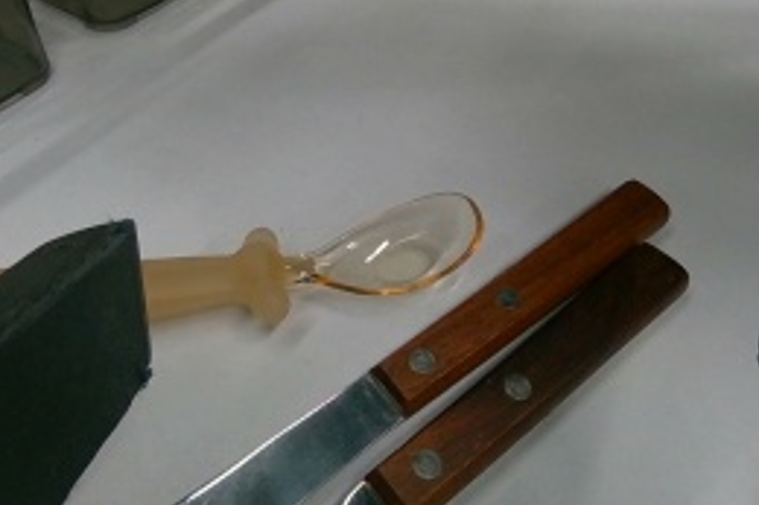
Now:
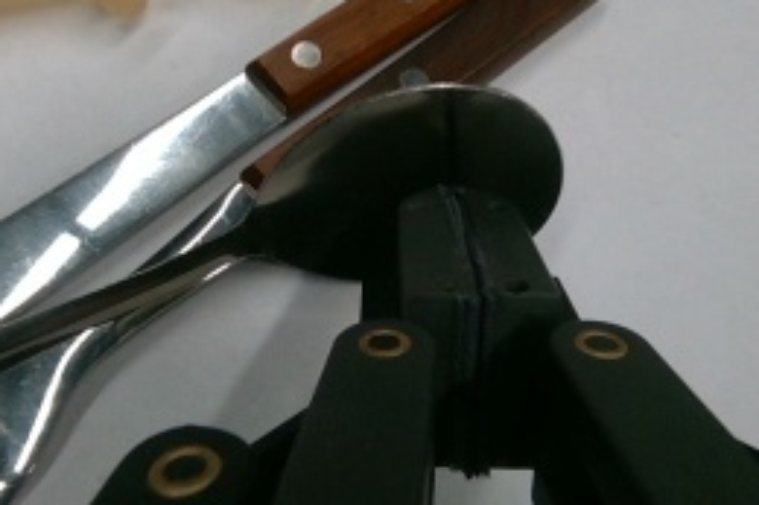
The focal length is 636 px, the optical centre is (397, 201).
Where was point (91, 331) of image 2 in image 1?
out of view
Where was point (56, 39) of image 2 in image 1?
[211, 337]
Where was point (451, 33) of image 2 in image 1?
[548, 337]
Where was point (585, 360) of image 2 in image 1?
on the gripper
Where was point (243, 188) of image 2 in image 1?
[366, 487]
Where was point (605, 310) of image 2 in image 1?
out of view
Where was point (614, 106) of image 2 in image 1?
[705, 402]
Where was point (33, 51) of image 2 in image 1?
[192, 348]
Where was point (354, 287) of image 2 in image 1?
out of view
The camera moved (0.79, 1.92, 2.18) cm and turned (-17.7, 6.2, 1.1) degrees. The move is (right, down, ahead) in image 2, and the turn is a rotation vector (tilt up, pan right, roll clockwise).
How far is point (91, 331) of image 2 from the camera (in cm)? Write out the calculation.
In image 1: out of view, so can't triangulate
Depth by eye ≈ 10.0 cm
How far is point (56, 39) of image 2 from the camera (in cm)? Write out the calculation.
In image 1: (211, 337)
Lens distortion: small
Corrected for the turn = (211, 337) rotated by (17.7, -6.2, -1.1) degrees = (138, 144)
Disparity in y = 144 - 39 = 105 px
Pixels from centre = 144 - 201 = -57 px
Depth = (focal length * move down - pixels from centre * move ahead) / disparity = (636 * 1.92 - (-57) * 2.18) / 105 = (1221.12 - (-124.26)) / 105 = 1345.38 / 105 = 12.8 cm
